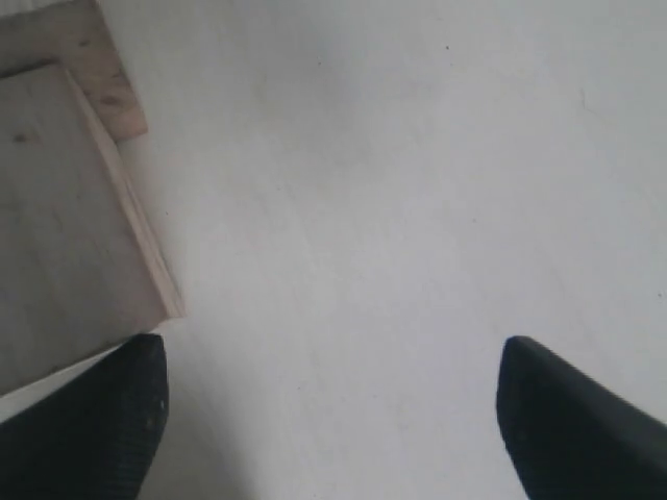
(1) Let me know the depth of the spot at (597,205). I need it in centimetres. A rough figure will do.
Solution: about 20 cm
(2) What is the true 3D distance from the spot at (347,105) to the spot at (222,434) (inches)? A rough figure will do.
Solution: about 5 in
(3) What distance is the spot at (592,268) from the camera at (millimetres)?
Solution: about 195 mm
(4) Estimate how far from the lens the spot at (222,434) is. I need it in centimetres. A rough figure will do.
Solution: about 16 cm
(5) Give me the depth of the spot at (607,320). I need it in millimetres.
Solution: about 193 mm
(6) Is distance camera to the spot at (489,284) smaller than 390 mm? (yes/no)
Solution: yes
